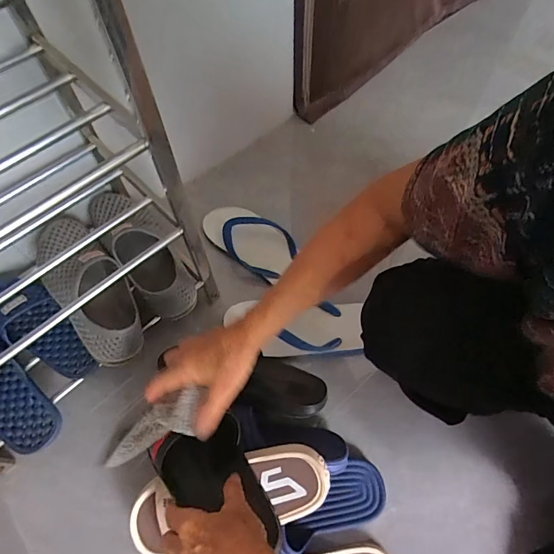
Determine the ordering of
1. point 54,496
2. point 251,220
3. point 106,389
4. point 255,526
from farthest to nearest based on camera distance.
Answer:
1. point 251,220
2. point 106,389
3. point 54,496
4. point 255,526

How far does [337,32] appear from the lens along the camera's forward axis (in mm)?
1079

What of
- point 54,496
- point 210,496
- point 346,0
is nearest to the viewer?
point 210,496

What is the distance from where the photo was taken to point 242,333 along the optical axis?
391 mm

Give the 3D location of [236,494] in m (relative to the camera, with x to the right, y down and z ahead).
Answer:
(-0.039, 0.209, 0.383)

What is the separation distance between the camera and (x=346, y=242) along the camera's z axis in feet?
1.205

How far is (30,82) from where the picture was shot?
52.8cm

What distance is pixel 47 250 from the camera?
600 mm

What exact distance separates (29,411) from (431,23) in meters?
1.252

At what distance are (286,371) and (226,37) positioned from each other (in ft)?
2.293

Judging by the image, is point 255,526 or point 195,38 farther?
point 195,38

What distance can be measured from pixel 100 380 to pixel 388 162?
0.672m

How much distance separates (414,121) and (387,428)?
2.141 ft

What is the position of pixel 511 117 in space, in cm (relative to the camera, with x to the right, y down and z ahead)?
(12.7, -8.6, 21.5)

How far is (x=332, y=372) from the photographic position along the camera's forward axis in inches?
24.59

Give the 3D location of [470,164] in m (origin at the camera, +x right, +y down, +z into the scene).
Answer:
(0.121, -0.071, 0.250)

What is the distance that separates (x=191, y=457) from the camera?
443 millimetres

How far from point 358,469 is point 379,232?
0.359m

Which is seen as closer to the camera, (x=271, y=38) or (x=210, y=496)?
(x=210, y=496)

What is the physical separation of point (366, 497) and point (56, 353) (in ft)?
1.561

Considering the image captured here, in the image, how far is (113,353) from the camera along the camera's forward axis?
0.530 m

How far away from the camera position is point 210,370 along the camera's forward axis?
0.405 meters

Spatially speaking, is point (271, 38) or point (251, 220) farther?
point (271, 38)
